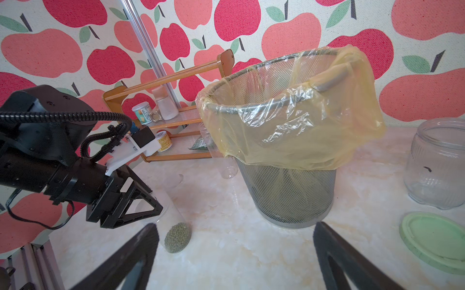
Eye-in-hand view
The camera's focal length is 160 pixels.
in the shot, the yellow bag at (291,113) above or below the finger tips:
above
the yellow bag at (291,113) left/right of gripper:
right
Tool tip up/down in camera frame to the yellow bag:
up
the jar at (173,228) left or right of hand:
left
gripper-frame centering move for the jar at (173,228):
131 mm left; 228 mm down
